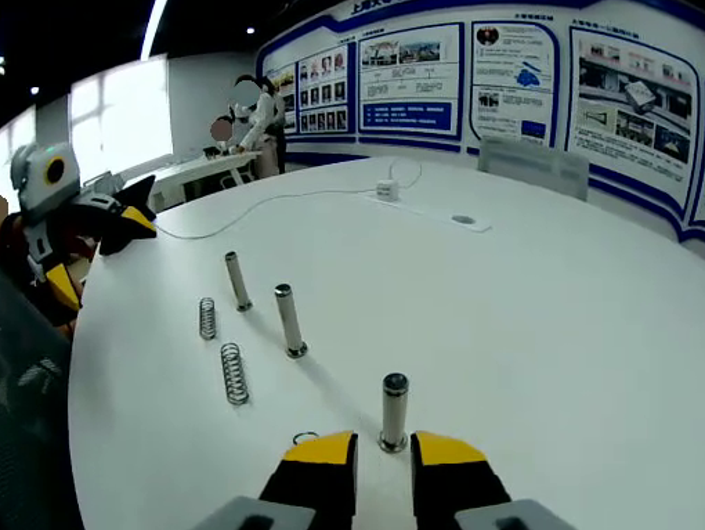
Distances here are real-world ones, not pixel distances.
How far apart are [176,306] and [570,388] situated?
383 mm

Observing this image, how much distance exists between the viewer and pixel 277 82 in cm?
359.1

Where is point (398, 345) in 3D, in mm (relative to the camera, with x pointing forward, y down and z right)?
(218, 62, 35)

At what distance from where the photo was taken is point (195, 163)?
2215 millimetres

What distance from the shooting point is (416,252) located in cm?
36.1

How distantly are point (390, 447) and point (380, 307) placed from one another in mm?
138

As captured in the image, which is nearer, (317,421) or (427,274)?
(317,421)

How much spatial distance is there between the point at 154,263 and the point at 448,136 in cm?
228.0

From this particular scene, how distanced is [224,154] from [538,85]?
2573 mm

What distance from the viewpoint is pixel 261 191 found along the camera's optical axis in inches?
28.91

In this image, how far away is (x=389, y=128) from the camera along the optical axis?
8.294ft

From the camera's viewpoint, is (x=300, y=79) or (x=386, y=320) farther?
(x=300, y=79)

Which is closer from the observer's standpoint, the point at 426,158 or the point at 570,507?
the point at 570,507

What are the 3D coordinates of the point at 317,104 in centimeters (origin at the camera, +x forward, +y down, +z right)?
(314.0, -193.9, -46.6)

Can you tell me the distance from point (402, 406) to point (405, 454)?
44 millimetres

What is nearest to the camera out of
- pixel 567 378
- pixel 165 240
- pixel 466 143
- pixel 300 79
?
pixel 567 378

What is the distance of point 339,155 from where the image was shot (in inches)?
125.23

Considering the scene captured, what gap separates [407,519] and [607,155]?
2106mm

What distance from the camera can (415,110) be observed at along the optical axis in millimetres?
2240

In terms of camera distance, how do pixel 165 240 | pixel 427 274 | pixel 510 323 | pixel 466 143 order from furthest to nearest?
pixel 466 143 > pixel 165 240 > pixel 427 274 > pixel 510 323

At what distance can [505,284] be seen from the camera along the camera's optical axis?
0.946 feet

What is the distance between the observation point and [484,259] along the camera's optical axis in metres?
0.34

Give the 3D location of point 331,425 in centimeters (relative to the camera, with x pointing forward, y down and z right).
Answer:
(15.8, 9.6, -1.5)
